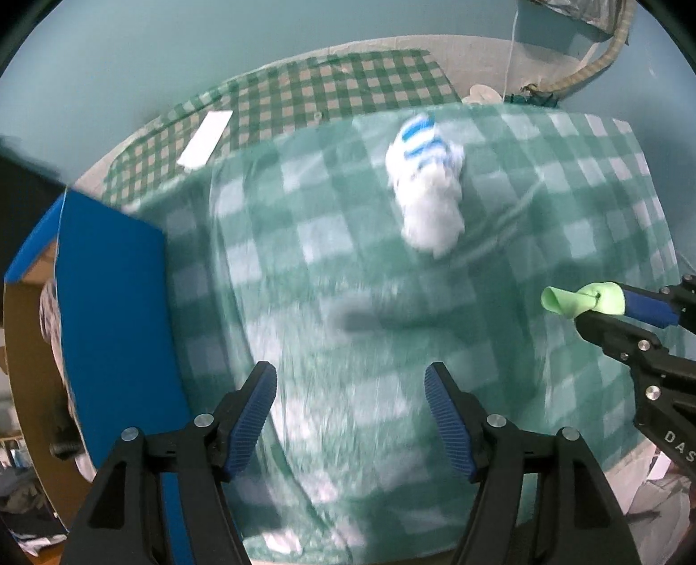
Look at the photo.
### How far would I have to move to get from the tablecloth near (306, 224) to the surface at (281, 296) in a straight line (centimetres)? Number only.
5.4

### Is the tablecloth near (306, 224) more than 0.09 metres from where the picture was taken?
yep

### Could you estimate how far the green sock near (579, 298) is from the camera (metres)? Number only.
0.108

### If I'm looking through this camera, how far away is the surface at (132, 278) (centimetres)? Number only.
15.6

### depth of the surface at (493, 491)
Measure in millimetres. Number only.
43

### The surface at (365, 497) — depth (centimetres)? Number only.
16.0

